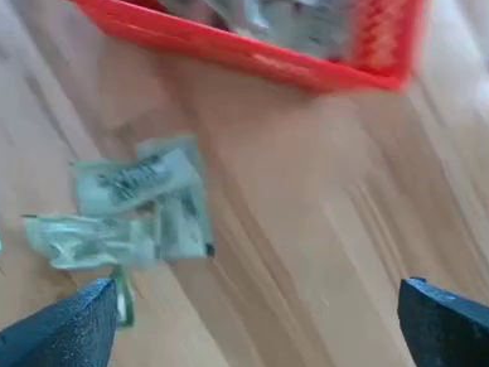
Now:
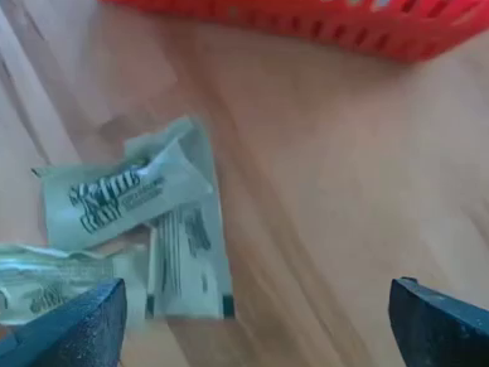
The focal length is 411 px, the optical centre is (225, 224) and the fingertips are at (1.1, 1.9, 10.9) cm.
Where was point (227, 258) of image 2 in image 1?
[209, 222]
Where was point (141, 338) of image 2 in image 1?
[151, 272]
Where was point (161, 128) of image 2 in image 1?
[162, 135]
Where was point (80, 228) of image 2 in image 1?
[107, 202]
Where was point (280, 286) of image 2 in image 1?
[239, 237]
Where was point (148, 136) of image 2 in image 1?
[153, 141]
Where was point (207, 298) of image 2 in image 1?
[195, 245]
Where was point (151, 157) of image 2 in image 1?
[159, 156]
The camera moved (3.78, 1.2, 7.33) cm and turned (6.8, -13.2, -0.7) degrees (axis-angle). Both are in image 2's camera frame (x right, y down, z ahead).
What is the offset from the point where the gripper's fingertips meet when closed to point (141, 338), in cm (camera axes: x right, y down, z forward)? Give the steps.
Same point in image 1: (151, 272)
Lens distortion: small
With the camera's turn undone = (151, 272) rotated by (-6.8, 13.2, 0.7) degrees = (245, 321)
Shift in x = 245 - 141 = 104 px
Pixels from centre = 245 - 225 = 20 px
Depth = (focal length * move right - pixels from centre * move ahead) / shift = (411 * 3.78 - 20 * 7.33) / 104 = (1553.58 - 146.6) / 104 = 1406.98 / 104 = 13.5 cm
Right of the camera = (x - centre x) * depth / focal length = (141 - 225) * 13.5 / 411 = -2.8 cm
Down from the camera = (y - centre y) * depth / focal length = (338 - 224) * 13.5 / 411 = 3.7 cm
Offset = (right, down, depth) - fingertips = (-2.8, 3.7, 13.5) - (1.1, 1.9, 10.9) = (-3.9, 1.8, 2.6) cm
Between the fingers? no
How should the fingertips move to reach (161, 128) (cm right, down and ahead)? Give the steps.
Same point in image 1: (162, 135)
Lens distortion: small
With the camera's turn undone = (162, 135) rotated by (-6.8, 13.2, 0.7) degrees = (258, 186)
Shift in x = 258 - 161 = 97 px
Pixels from centre = 258 - 225 = 33 px
Depth = (focal length * move right - pixels from centre * move ahead) / shift = (411 * 3.78 - 33 * 7.33) / 97 = (1553.58 - 241.89) / 97 = 1311.69 / 97 = 13.5 cm
Right of the camera = (x - centre x) * depth / focal length = (161 - 225) * 13.5 / 411 = -2.1 cm
Down from the camera = (y - centre y) * depth / focal length = (128 - 224) * 13.5 / 411 = -3.2 cm
Offset = (right, down, depth) - fingertips = (-2.1, -3.2, 13.5) - (1.1, 1.9, 10.9) = (-3.2, -5.1, 2.6) cm
Between the fingers? no
